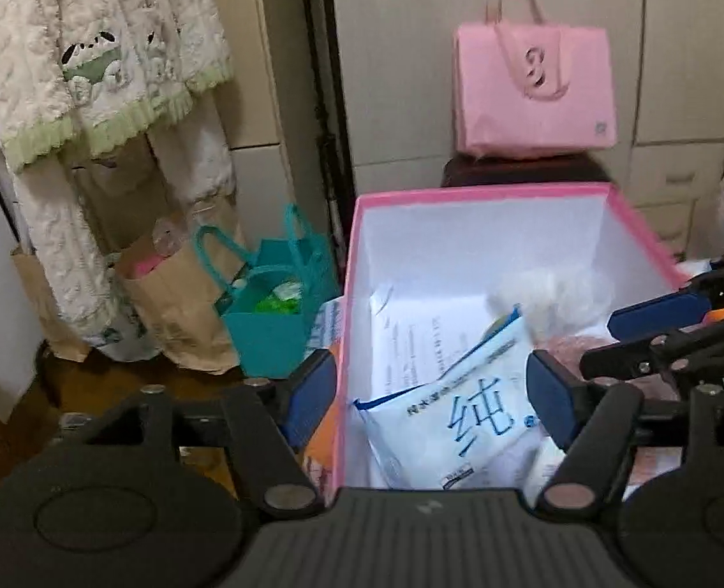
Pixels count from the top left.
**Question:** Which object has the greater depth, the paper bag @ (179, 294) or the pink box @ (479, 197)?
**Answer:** paper bag

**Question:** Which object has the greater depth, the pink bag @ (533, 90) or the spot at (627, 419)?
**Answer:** pink bag @ (533, 90)

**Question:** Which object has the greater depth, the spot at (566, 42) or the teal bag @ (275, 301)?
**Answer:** teal bag @ (275, 301)

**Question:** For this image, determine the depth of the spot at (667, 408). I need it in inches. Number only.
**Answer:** 3.4

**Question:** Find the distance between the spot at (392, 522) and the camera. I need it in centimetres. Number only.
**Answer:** 5.6

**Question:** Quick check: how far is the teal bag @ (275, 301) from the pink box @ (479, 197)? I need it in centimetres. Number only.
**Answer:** 74.6

